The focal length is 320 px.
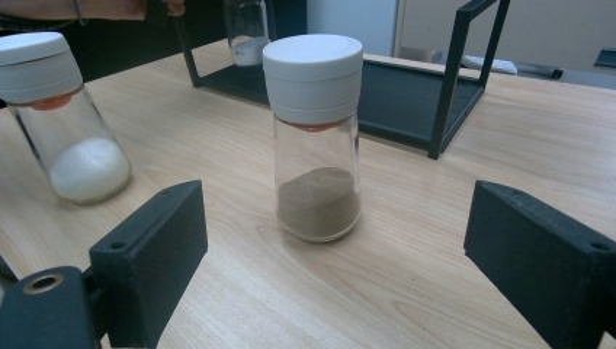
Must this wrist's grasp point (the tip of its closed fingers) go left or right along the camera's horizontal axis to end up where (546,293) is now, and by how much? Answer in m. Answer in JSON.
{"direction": "right", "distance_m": 0.046}

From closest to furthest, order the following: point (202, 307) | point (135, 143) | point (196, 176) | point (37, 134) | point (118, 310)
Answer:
1. point (118, 310)
2. point (202, 307)
3. point (37, 134)
4. point (196, 176)
5. point (135, 143)

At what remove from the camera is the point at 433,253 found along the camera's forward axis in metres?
0.242

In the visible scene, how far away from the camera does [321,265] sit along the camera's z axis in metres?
0.238

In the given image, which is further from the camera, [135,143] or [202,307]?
[135,143]

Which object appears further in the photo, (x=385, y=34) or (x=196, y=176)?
(x=385, y=34)

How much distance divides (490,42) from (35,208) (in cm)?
57.4

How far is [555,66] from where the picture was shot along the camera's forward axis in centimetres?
136.5

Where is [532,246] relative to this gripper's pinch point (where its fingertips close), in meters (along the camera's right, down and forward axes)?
(0.045, 0.011, -0.038)

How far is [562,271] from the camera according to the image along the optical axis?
6.7cm

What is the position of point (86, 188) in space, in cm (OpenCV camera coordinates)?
(-20.7, 1.3, 29.3)

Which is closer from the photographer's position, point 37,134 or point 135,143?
point 37,134

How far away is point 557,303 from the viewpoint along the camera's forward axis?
0.069m

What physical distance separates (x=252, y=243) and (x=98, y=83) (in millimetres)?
547

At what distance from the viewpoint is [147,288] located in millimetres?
65

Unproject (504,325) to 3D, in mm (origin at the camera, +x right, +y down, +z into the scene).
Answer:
(122, 93, 193)

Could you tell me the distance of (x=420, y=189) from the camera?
0.305 metres

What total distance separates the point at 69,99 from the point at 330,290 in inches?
10.31

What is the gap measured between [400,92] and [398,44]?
4.690ft

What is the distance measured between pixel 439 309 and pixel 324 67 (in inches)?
6.59

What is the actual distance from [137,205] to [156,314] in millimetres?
266

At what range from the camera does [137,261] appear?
0.062 meters

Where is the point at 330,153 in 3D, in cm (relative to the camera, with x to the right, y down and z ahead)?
(1.5, -1.4, 20.9)

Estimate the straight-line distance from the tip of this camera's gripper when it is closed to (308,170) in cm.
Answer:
10.3

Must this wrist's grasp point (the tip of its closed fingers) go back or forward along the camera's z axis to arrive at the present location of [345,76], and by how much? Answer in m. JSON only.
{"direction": "forward", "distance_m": 0.065}

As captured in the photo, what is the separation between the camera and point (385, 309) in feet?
0.678

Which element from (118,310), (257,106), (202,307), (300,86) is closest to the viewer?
(118,310)
